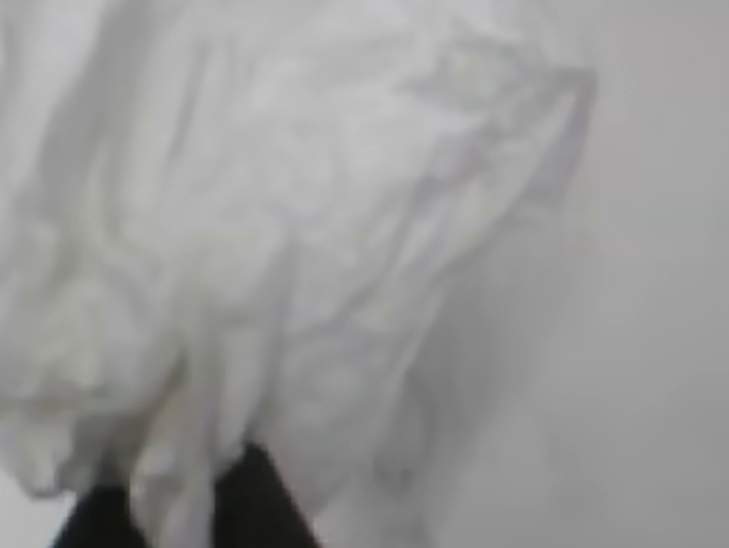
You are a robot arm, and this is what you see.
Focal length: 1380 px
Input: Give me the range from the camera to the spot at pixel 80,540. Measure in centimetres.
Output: about 9.9 centimetres
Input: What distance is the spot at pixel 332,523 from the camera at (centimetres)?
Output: about 23.6 centimetres
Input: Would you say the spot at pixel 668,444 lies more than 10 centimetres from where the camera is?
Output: yes
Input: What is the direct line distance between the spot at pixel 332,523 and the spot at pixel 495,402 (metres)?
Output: about 0.034 metres
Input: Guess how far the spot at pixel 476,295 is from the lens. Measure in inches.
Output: about 9.3 inches
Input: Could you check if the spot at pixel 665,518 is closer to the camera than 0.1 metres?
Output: no
